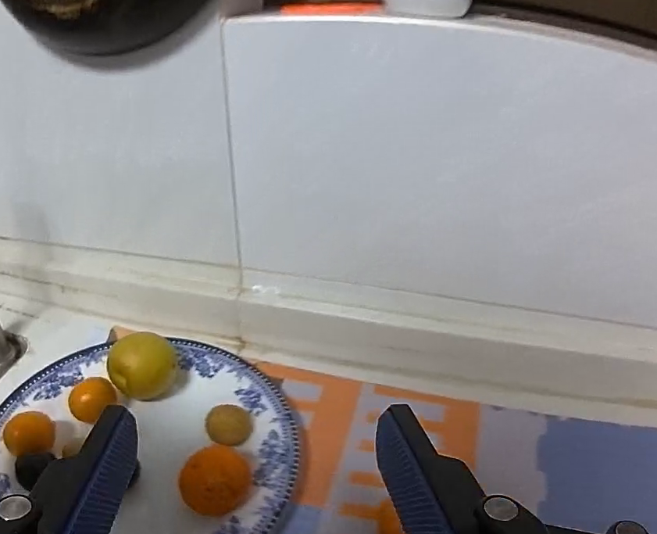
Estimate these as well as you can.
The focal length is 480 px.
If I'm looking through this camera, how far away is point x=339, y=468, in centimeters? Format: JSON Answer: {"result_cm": 27.6}
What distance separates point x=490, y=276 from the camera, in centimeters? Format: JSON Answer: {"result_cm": 31.9}
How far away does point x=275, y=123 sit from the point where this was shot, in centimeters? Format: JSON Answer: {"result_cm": 30.0}
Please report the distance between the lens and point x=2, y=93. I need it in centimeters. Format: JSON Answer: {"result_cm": 32.7}
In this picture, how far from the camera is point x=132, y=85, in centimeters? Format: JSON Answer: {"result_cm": 30.5}
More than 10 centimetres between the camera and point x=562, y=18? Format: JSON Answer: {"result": true}
